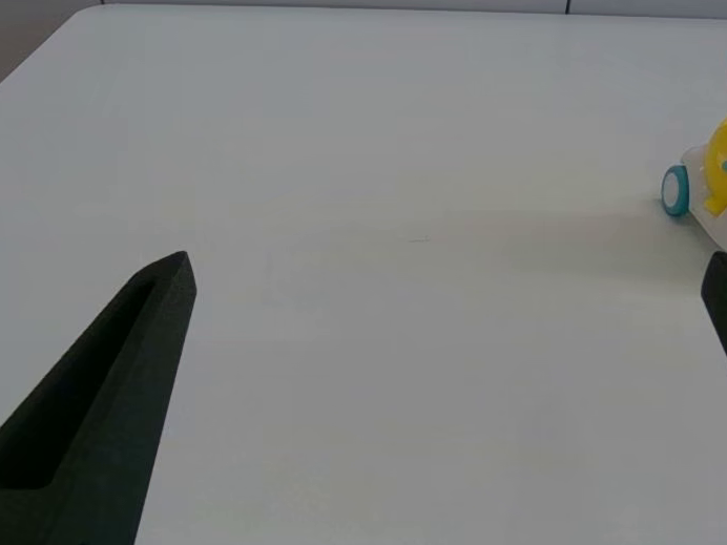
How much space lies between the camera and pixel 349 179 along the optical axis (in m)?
0.378

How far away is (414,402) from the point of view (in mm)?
252

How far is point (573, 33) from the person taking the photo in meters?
0.553

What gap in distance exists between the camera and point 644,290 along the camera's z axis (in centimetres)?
29.9

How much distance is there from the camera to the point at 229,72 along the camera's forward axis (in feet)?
1.624

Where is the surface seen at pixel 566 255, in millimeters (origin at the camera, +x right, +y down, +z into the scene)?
(98, -8, 320)

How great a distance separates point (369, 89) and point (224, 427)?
294mm

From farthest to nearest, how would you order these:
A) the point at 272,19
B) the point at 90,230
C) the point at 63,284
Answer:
the point at 272,19, the point at 90,230, the point at 63,284

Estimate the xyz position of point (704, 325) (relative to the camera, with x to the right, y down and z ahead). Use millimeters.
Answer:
(147, 22, 281)

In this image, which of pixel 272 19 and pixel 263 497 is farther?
pixel 272 19

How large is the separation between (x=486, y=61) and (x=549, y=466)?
35.9 centimetres

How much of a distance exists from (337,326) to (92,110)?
261 millimetres

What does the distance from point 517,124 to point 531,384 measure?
220mm

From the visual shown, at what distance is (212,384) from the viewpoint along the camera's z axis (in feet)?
0.858

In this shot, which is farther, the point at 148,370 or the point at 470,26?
the point at 470,26

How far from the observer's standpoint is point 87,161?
0.399 metres

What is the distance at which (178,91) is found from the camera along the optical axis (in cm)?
47.0

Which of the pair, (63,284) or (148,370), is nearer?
(148,370)

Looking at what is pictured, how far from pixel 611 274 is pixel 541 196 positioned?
70 mm

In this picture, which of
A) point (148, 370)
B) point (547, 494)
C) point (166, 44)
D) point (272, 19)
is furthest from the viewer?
point (272, 19)

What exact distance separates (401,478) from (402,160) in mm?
215

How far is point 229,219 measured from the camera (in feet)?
1.143

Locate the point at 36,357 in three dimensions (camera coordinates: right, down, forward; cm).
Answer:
(-12.9, 3.4, 27.5)
